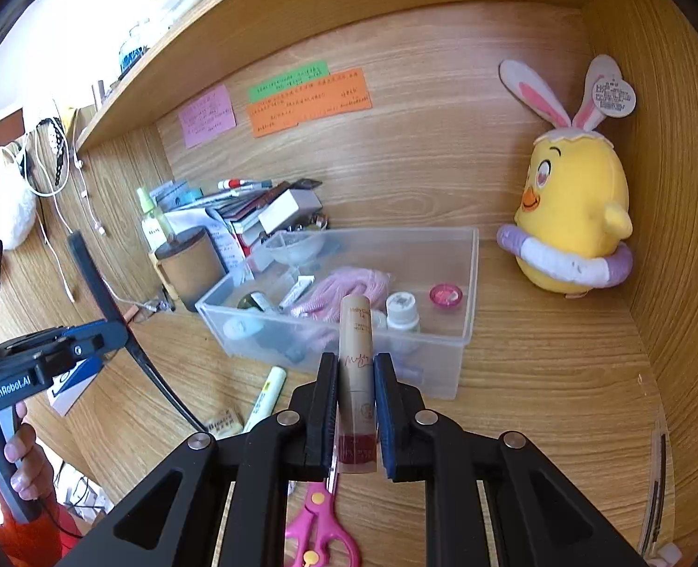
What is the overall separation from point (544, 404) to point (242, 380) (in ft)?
0.93

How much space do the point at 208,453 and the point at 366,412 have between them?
0.208 feet

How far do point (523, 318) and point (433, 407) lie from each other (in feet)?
0.45

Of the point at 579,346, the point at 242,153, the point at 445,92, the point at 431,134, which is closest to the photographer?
the point at 579,346

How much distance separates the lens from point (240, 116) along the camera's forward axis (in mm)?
413

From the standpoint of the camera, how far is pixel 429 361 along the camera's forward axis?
185mm

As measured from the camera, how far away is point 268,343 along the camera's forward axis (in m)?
0.26

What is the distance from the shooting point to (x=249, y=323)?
9.75 inches

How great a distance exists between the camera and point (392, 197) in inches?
16.34

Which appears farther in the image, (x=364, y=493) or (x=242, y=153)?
(x=242, y=153)

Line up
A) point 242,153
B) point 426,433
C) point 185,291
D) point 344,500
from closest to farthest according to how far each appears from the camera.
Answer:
point 426,433 < point 344,500 < point 185,291 < point 242,153

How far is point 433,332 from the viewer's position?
0.27 m

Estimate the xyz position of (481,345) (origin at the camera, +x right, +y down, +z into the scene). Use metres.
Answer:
(0.123, 0.057, 0.244)

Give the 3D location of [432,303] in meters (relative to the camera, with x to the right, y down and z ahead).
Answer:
(0.092, 0.022, 0.308)

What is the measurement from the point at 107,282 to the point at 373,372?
0.56 metres

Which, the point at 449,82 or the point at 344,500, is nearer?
the point at 344,500

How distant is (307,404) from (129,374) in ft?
1.30

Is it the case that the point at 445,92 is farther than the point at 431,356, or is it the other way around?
the point at 445,92

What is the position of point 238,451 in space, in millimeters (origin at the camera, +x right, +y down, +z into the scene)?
(-31, 47, 66)

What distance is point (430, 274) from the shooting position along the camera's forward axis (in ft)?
1.07

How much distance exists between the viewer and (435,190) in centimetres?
38.5

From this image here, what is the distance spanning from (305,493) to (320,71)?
0.48 metres

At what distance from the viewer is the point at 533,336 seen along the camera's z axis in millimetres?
232
